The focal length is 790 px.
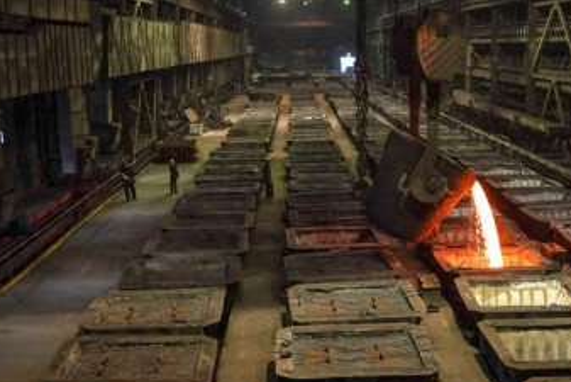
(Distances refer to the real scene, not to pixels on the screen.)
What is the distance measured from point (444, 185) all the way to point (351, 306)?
227 cm

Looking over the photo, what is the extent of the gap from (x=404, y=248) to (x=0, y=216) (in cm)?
752

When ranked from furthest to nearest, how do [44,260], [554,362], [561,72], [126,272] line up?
[561,72] > [44,260] > [126,272] > [554,362]

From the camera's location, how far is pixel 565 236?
15.1 metres

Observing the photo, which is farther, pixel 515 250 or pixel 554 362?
pixel 515 250

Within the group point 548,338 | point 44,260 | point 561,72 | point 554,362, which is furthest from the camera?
point 561,72

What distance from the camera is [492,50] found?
44288 mm

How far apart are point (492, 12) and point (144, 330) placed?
41.5m

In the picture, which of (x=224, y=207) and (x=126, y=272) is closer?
(x=126, y=272)

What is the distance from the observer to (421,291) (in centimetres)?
1339

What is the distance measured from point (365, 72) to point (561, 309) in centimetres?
798

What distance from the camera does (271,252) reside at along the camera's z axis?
1700 cm

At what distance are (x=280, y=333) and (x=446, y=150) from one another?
729 inches

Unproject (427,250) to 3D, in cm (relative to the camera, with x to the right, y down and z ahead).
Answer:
(275, 115, 1513)

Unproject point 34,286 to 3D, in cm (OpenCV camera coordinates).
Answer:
(-427, 166, 1450)

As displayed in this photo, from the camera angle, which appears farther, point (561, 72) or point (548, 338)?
point (561, 72)

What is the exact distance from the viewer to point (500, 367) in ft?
30.2

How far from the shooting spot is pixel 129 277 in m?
12.9

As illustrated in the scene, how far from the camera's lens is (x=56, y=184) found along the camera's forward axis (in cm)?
2318

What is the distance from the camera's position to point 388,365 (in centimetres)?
874

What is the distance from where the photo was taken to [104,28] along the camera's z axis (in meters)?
24.6

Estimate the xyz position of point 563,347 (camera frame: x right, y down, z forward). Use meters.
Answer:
(3.63, 2.05, 9.93)

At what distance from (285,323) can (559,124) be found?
2369 centimetres
